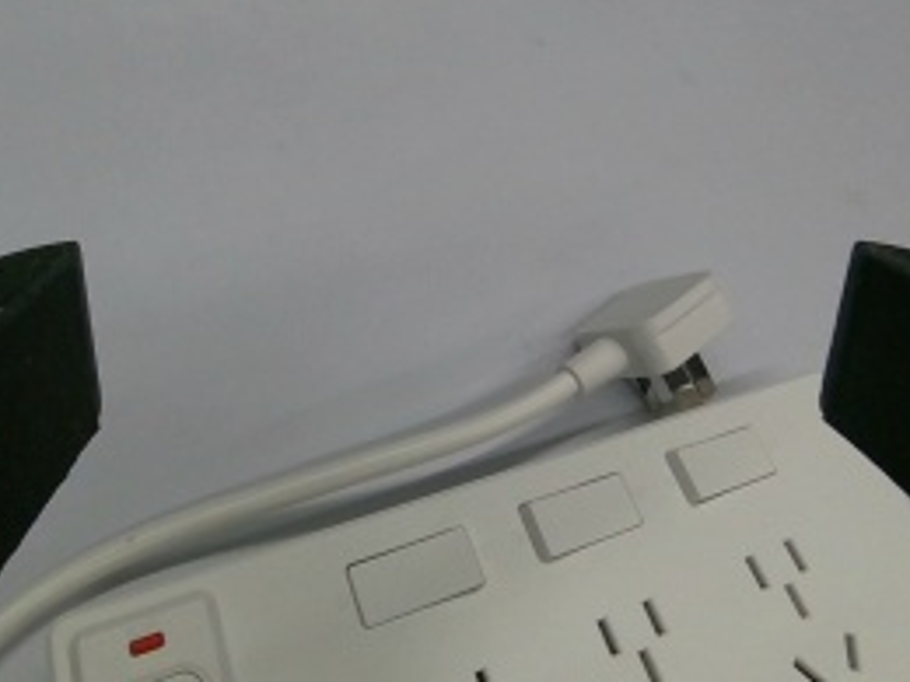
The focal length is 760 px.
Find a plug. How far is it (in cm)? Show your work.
Pixel: (663, 316)
Opposite edges: (630, 375), (716, 289)
Apparent size = √((716 - 630)² + (375 - 289)²) = 122 px
Physical size ≈ 3.5 cm
Distance from the camera = focal length · physical size / apparent size = 760 · 3.5 / 122 = 21.8 cm
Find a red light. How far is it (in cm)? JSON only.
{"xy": [148, 641], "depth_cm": 15.3}
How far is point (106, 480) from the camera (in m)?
0.193
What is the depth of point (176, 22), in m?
0.282
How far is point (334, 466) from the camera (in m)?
0.191
